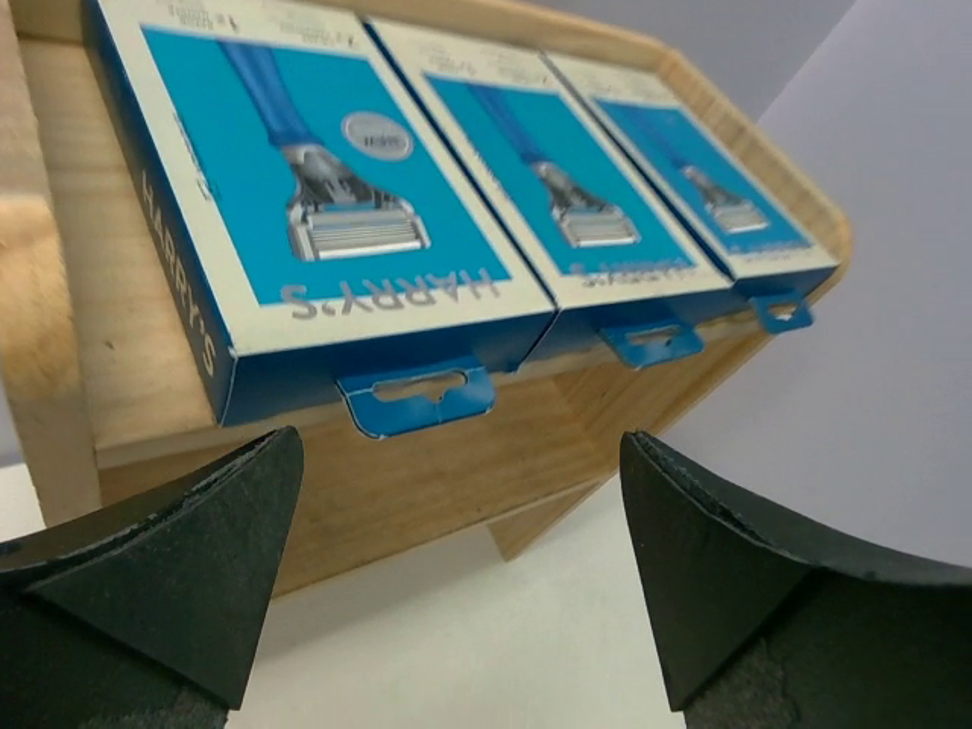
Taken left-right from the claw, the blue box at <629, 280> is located 6.2 cm to the right.
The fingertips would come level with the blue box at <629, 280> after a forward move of 10.0 cm.
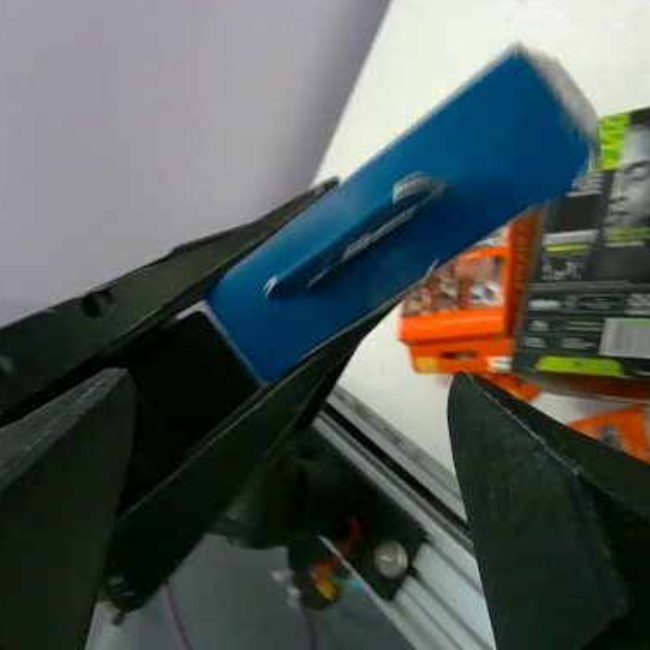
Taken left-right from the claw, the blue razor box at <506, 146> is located 5.3 cm to the right.
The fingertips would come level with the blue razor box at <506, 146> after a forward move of 4.5 cm.
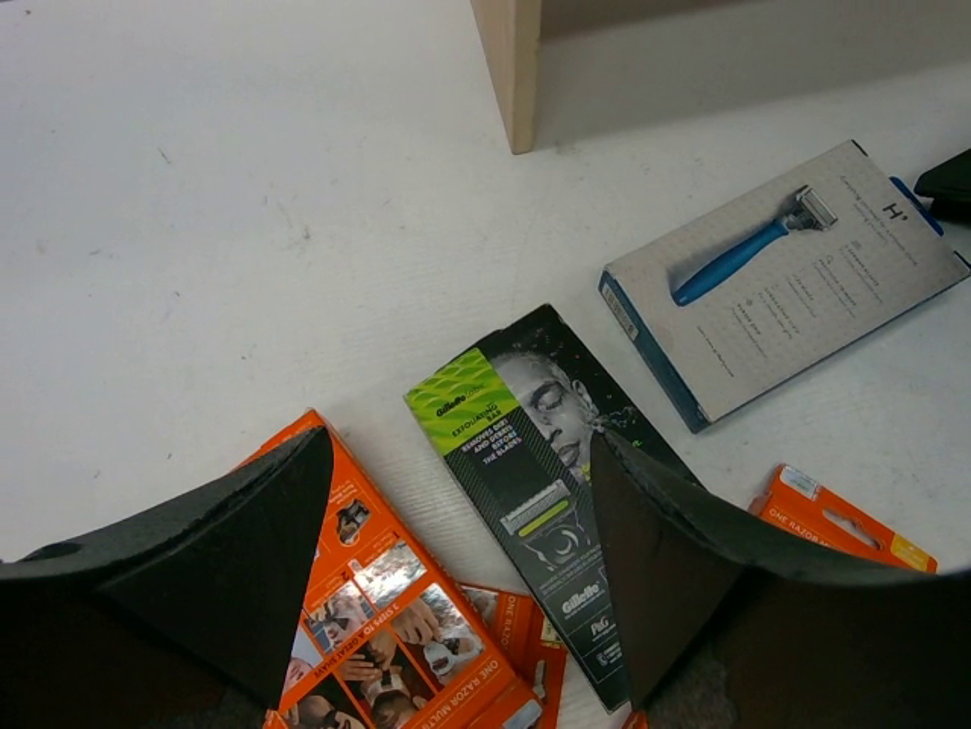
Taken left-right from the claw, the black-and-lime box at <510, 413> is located 1.8 cm to the right.
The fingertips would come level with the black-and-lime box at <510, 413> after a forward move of 9.8 cm.
